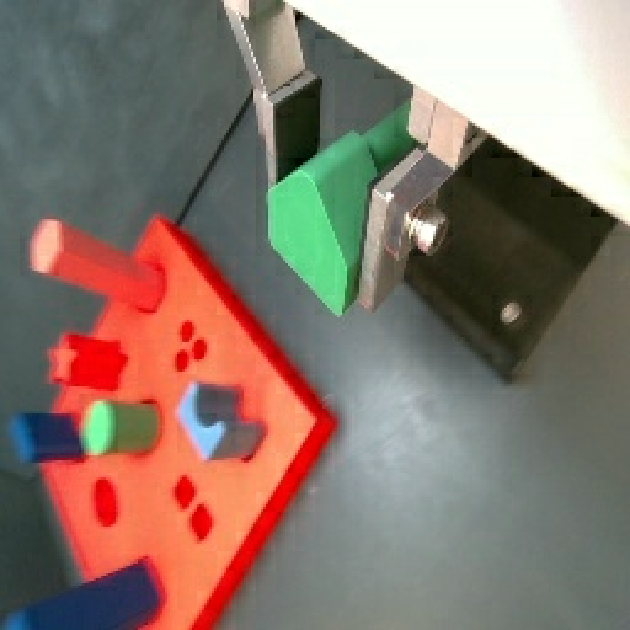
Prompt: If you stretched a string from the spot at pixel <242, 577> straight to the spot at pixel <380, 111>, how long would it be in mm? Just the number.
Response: 335

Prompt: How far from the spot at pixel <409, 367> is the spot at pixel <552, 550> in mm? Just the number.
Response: 129

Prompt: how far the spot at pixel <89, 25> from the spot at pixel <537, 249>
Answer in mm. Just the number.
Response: 418

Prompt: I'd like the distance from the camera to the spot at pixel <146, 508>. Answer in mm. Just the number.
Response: 332

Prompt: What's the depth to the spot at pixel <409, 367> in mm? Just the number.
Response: 307

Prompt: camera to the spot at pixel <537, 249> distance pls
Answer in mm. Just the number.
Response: 275

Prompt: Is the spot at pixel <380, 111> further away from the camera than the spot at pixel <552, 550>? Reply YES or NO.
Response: YES

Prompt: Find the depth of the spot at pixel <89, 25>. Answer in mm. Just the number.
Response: 361

